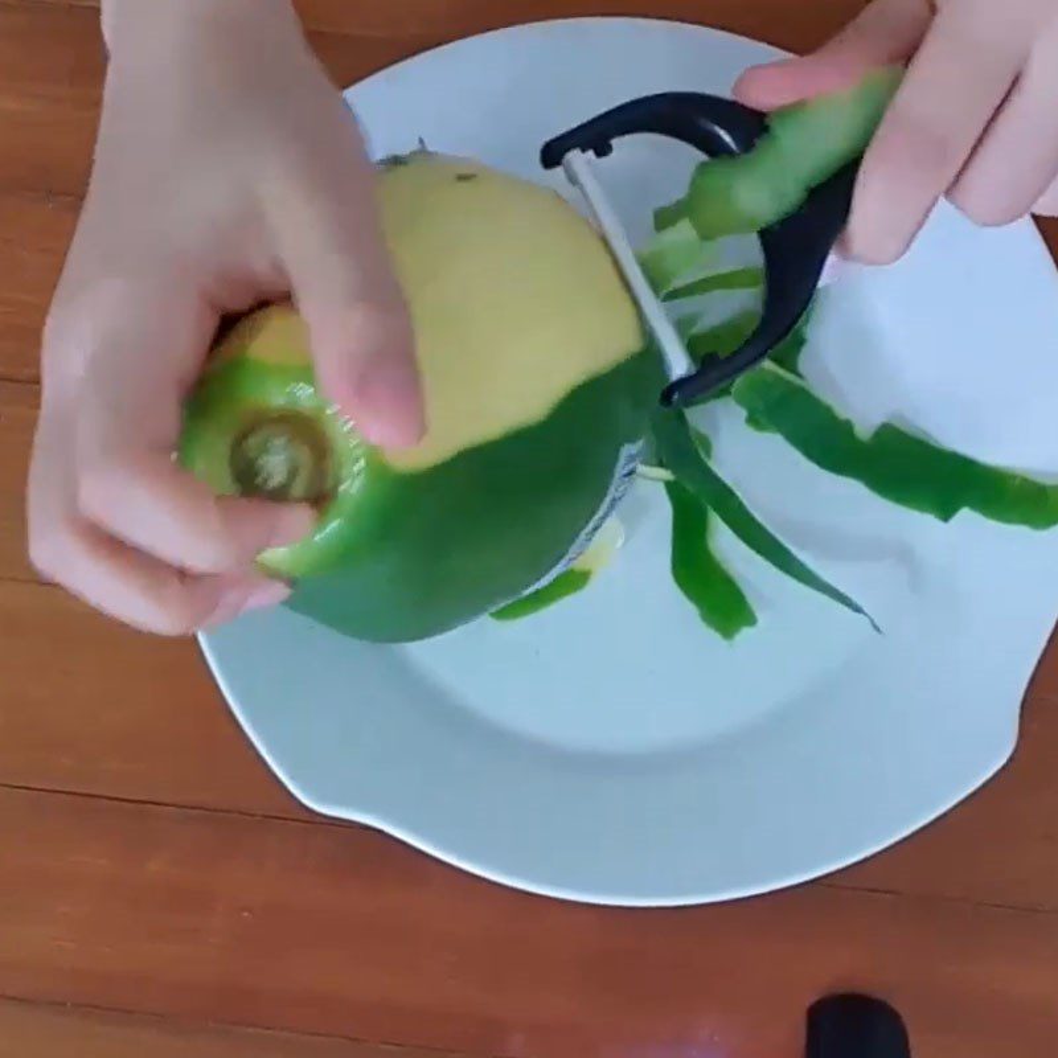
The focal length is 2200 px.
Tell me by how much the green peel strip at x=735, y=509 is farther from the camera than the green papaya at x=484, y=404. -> About 8.0 cm.
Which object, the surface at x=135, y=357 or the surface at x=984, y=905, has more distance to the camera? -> The surface at x=984, y=905.
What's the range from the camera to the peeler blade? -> About 50.9 cm.
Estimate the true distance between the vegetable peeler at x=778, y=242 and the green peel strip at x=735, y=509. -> About 7.2 cm.
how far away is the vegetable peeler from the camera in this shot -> About 51.2 cm.
